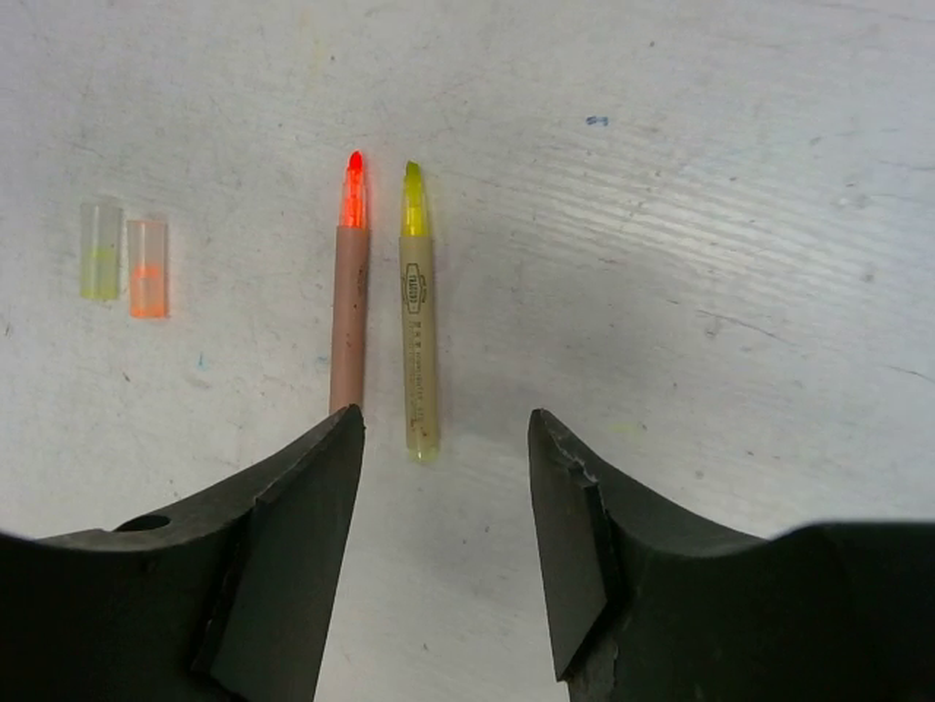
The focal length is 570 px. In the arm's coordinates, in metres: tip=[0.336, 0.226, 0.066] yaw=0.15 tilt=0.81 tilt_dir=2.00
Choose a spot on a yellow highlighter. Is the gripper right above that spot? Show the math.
Yellow highlighter: pixel (417, 271)
Where the gripper would land: (495, 387)
Error right in the image ≈ -0.027 m
Error up in the image ≈ 0.041 m
Image right, in the arm's axes = (cos(yaw), sin(yaw)) = (cos(0.15), sin(0.15)) = (0.989, 0.149)
Image up, in the arm's axes = (-sin(yaw), cos(yaw)) = (-0.149, 0.989)
Move = error right × image right + error up × image up = -0.027 × (0.989, 0.149) + 0.041 × (-0.149, 0.989) = (-0.033, 0.037) m
New position = tip + move = (0.336, 0.226) + (-0.033, 0.037) = (0.303, 0.263) m
Length of the move = √((-0.033)² + 0.037²) = 0.050 m
Lined up (within 0.02 m)? 0.050 ≥ 0.02, so no
